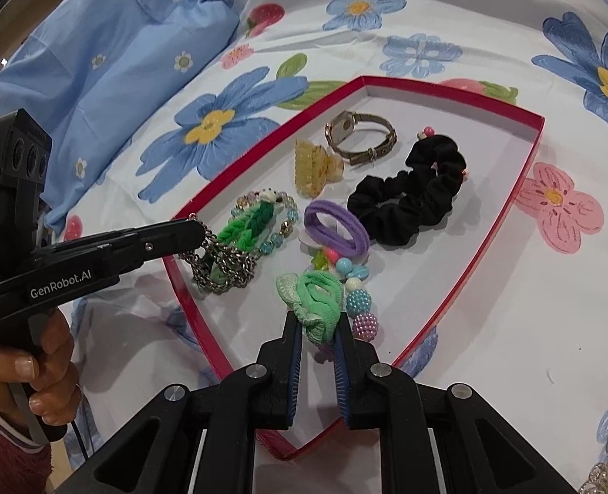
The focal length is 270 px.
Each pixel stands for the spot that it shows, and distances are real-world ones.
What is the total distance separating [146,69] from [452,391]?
0.668m

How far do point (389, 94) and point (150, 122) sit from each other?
46.1 centimetres

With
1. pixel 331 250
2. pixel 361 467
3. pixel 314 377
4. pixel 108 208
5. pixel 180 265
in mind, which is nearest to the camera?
pixel 361 467

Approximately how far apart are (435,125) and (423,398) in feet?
0.732

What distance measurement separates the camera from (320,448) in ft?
0.338

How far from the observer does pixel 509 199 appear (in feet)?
0.368

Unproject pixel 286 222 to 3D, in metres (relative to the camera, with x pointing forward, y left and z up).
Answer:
(0.194, 0.013, 0.018)

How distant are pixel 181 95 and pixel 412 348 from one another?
0.576m

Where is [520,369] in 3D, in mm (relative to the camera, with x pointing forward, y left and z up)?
(90, -107, -61)

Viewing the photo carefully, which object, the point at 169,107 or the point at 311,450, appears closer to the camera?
the point at 311,450

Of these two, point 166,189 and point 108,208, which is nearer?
point 166,189

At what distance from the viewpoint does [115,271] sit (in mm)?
103

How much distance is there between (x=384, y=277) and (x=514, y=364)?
0.090m

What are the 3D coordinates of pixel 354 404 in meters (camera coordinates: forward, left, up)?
(0.070, -0.015, -0.047)

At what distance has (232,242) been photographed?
0.638ft

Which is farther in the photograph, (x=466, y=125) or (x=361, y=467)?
(x=466, y=125)

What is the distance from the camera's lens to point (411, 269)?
143mm

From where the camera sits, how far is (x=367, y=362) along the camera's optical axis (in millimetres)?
87

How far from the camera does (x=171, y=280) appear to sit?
176 mm

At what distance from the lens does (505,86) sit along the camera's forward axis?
17.9 centimetres

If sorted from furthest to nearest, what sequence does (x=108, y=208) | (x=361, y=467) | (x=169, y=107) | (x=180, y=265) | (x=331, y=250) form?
(x=169, y=107)
(x=108, y=208)
(x=180, y=265)
(x=331, y=250)
(x=361, y=467)

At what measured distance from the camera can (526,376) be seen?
8.7 centimetres

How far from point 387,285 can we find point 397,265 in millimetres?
14
